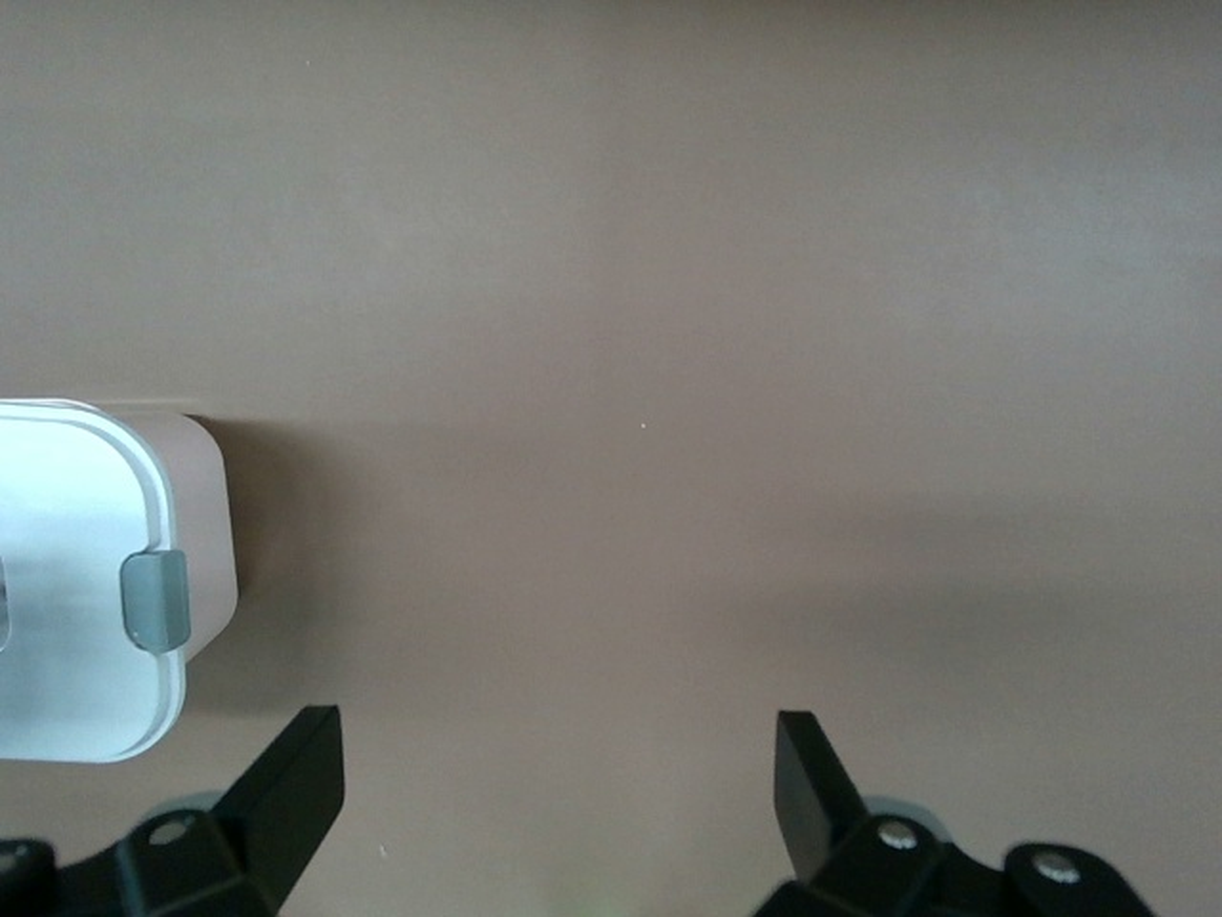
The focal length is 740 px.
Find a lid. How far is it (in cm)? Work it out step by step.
Position in the image: (96, 621)
Endpoints: (94, 409), (94, 761)
Size in pixels = 761 - 409 = 352 px
True size ≈ 23.4 cm
Distance from the camera = focal length * true size / size in pixels = 740 * 23.4 / 352 = 49.2 cm
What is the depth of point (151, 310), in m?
0.595
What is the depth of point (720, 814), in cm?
65.8
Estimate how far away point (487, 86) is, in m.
0.562
